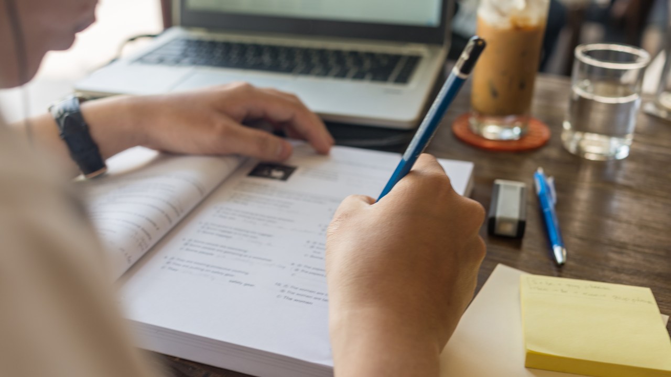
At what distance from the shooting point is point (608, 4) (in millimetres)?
2951

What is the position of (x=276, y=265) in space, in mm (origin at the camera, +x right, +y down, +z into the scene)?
(-52, 68, 492)

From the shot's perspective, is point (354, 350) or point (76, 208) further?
point (354, 350)

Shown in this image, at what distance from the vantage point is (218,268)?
19.3 inches

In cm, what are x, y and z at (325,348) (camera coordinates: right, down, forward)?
(-1, 12, 40)

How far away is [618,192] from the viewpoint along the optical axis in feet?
2.12

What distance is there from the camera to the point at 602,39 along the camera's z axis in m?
2.96

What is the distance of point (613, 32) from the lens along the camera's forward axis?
9.90 ft

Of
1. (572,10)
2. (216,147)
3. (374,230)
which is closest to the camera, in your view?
(374,230)

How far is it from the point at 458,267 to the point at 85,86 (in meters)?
0.68

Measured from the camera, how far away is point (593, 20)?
304cm

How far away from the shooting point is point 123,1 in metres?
3.05

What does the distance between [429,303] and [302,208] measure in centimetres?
23

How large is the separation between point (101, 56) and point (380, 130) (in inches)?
86.9

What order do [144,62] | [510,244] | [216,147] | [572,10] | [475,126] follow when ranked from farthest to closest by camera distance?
[572,10]
[144,62]
[475,126]
[216,147]
[510,244]

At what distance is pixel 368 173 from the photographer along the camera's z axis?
2.12 feet

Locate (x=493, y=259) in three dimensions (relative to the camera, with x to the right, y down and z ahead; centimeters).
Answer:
(15, 7, 53)

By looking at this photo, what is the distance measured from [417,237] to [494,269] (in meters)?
0.14

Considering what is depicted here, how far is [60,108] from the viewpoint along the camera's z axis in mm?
667

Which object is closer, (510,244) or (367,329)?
(367,329)

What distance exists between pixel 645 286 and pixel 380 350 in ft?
0.95

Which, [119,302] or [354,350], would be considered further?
[354,350]

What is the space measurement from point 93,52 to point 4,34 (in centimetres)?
259
